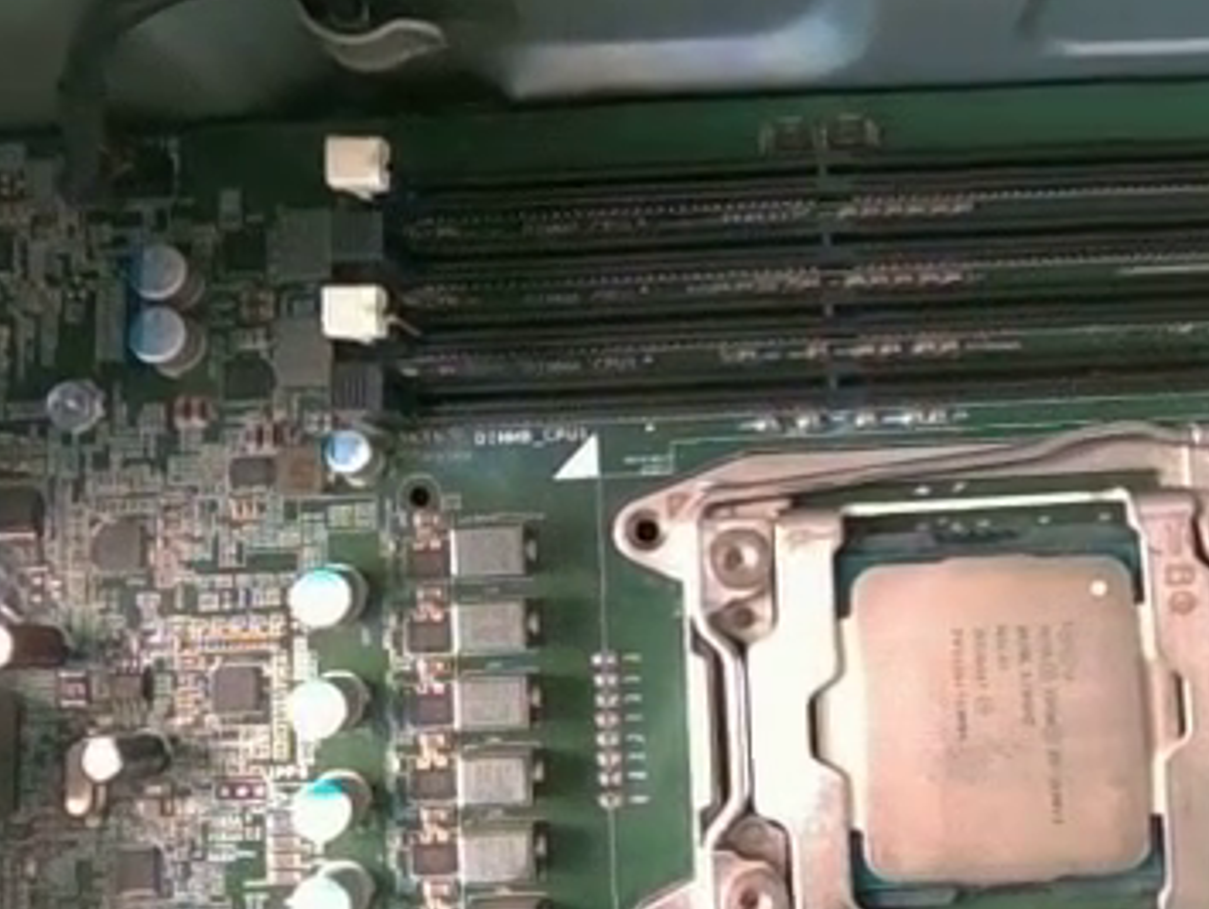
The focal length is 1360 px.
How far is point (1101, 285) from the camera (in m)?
0.193
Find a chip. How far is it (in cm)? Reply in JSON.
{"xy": [981, 719], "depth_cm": 18.1}
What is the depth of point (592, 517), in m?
0.191
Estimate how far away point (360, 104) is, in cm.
19.6
